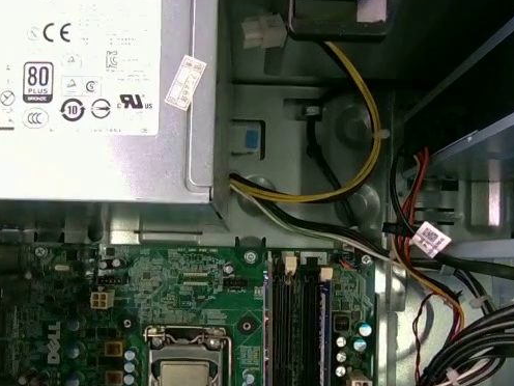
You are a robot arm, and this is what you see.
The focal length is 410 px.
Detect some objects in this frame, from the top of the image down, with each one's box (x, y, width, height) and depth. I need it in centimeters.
1. white power connector: [241, 13, 46, 36]; 18.9 cm
2. black cable bundle: [307, 116, 52, 111]; 26.9 cm
3. blue plastic part: [245, 129, 14, 21]; 26.9 cm
4. red cable: [402, 148, 28, 113]; 22.5 cm

